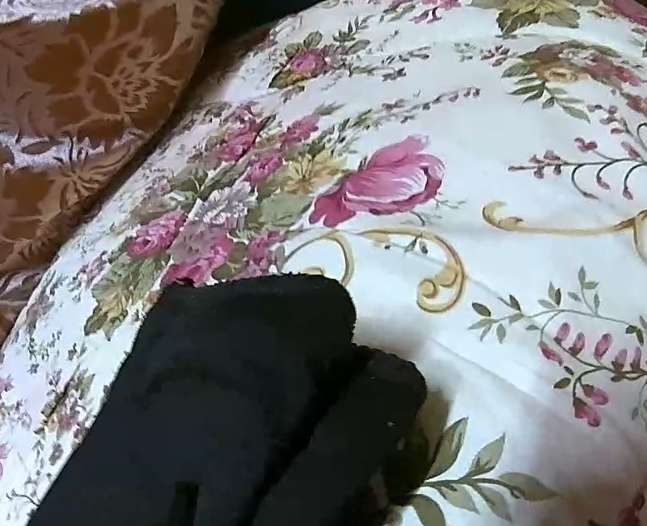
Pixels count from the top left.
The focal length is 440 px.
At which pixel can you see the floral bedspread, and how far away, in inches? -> (527, 164), 6.2 inches
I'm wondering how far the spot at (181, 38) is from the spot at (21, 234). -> 12.1 inches
